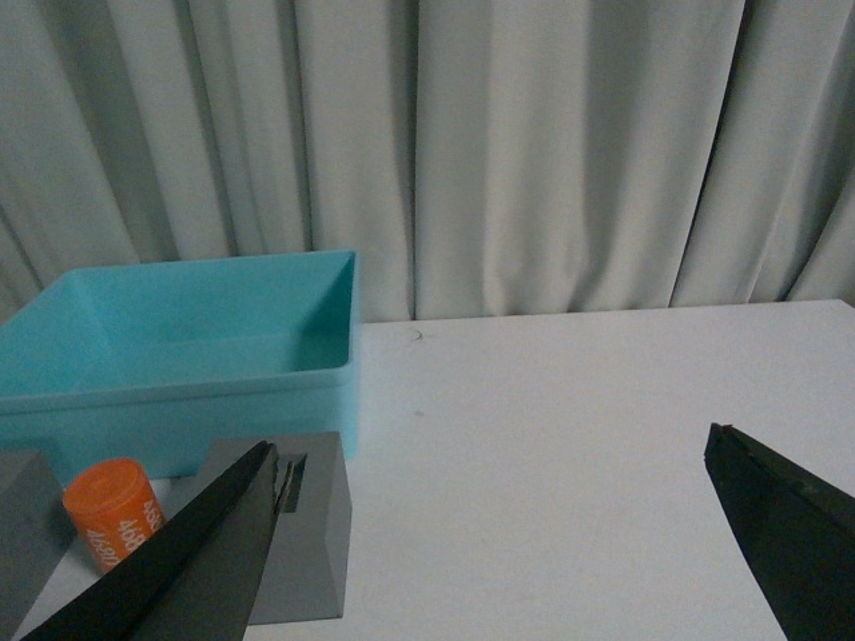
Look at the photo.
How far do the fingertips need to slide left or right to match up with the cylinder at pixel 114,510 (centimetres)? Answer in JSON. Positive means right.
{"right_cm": -19.9}
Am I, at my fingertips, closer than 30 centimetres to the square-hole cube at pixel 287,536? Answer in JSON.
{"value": true}
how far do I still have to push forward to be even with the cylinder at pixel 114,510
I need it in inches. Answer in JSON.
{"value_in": 5.7}
